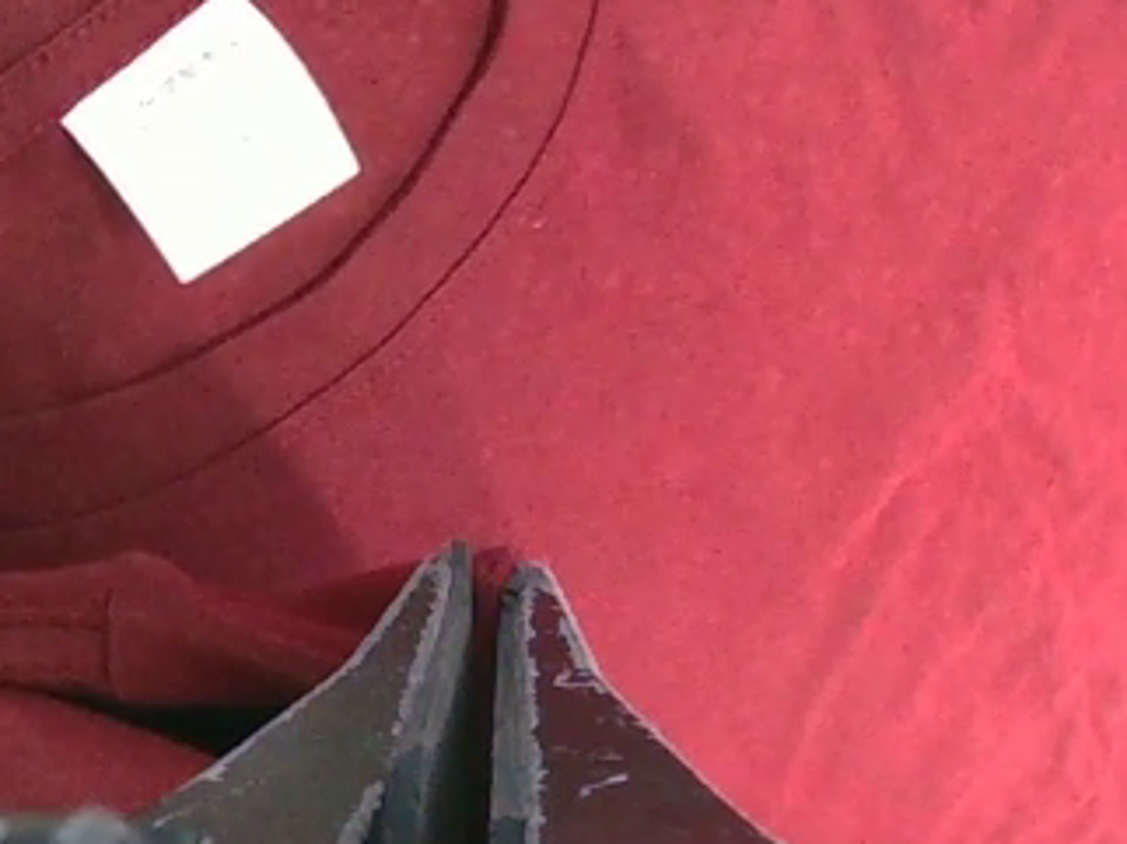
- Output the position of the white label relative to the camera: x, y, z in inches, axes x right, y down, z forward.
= (-1.9, -1.7, 7.9)
